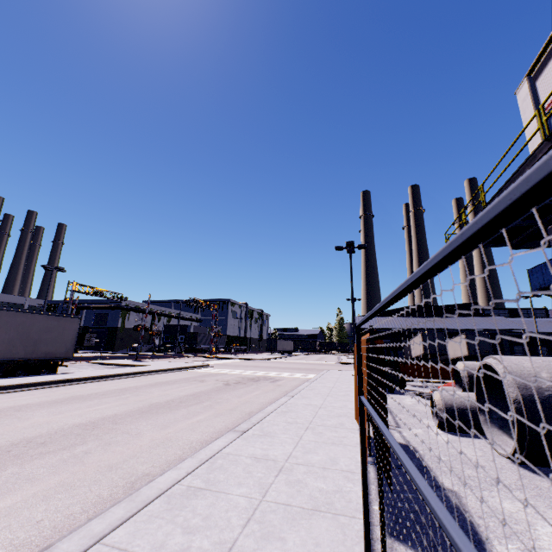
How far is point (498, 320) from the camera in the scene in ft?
148

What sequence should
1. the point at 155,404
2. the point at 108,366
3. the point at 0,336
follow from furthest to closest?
the point at 108,366 → the point at 0,336 → the point at 155,404

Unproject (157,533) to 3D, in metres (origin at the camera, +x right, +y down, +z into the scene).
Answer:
(-1.21, 2.63, 2.82)

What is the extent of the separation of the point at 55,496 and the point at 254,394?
365 inches

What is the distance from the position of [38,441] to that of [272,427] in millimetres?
5166

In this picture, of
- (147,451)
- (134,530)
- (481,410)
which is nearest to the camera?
(134,530)

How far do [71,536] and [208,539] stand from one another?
4.37 ft

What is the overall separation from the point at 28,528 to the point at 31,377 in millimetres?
14769

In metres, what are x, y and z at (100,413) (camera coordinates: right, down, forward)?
(-5.41, 4.24, 8.51)

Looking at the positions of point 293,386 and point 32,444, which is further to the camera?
point 293,386

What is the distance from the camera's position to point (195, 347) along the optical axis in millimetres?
52656

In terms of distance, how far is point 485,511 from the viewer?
12.0ft

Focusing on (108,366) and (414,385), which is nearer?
(414,385)

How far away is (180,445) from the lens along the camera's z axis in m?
6.04

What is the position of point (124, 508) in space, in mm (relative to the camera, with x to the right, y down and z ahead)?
(-1750, 2688, 3191)

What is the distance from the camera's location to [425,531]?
126 inches

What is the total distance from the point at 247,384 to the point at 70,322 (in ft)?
40.5

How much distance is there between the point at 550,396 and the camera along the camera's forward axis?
4961 millimetres

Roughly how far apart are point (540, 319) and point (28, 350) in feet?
236

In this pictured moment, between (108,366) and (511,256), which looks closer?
(511,256)

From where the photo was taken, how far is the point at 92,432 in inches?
265

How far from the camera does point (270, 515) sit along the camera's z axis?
318 cm

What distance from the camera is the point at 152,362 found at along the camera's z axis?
89.8ft
